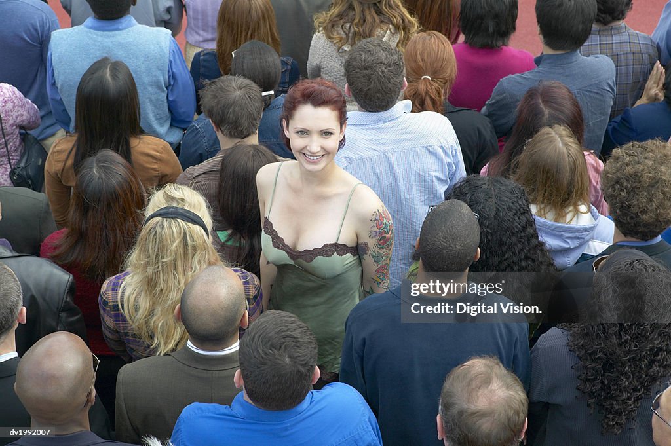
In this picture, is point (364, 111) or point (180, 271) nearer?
point (180, 271)

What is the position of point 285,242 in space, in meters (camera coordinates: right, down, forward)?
(-0.20, 0.08, 5.73)

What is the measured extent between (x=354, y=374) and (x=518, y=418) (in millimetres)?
1270

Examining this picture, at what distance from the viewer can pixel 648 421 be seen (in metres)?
4.32

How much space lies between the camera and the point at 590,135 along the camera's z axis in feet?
26.0

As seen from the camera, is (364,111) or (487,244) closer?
(487,244)

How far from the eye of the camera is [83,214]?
5957 mm

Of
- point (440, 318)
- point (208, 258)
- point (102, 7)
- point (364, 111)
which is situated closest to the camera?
point (440, 318)

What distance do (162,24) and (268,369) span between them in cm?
686

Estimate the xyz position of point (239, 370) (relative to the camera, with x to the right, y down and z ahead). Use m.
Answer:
(-0.28, 0.42, 4.05)

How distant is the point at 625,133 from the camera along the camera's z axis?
8328mm

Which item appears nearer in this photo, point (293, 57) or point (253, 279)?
point (253, 279)

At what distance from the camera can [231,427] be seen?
3.93 meters

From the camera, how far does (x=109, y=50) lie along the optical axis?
8.04m

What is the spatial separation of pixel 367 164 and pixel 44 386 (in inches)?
98.8

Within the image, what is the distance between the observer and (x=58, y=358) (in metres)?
4.23

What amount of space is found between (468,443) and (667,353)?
0.86 m

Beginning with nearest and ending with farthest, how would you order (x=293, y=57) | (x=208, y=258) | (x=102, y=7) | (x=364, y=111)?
(x=208, y=258) < (x=364, y=111) < (x=102, y=7) < (x=293, y=57)

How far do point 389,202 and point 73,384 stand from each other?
2476 millimetres

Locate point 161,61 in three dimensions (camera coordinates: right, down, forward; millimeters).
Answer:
(-1003, -929, 8117)

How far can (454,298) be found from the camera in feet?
14.9

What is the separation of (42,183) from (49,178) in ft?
3.26

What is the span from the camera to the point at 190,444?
397cm
